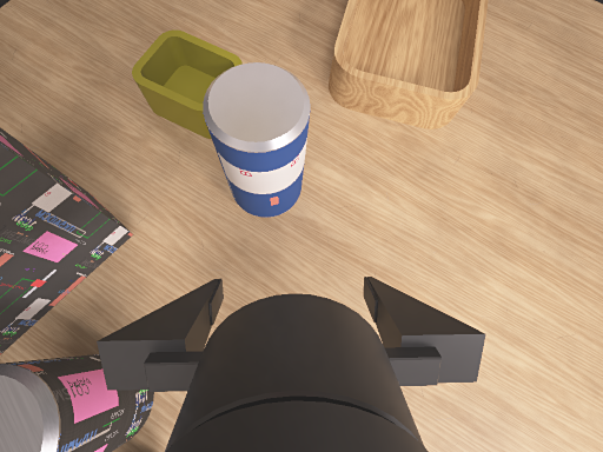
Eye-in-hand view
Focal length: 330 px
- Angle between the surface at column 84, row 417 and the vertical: 0 deg
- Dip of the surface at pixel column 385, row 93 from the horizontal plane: 90 deg
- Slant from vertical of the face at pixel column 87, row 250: 0 deg
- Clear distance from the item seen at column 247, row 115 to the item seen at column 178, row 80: 3.7 cm
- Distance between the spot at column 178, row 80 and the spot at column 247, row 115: 19.1 cm
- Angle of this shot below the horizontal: 71 deg
